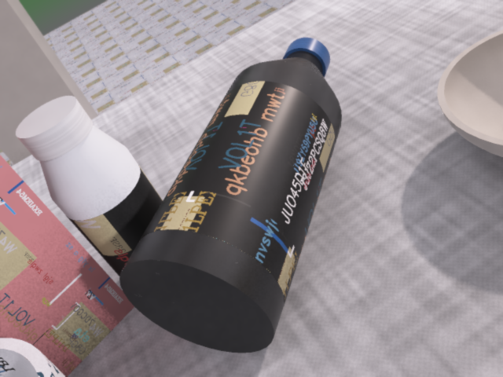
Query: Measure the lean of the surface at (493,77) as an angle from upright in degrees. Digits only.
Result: 48
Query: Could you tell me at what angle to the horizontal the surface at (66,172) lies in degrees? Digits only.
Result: 70
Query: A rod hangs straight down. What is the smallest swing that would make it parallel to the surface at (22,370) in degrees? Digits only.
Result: 5
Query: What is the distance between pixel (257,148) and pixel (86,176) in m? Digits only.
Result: 0.08
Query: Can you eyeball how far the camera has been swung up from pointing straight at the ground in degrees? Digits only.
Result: 52
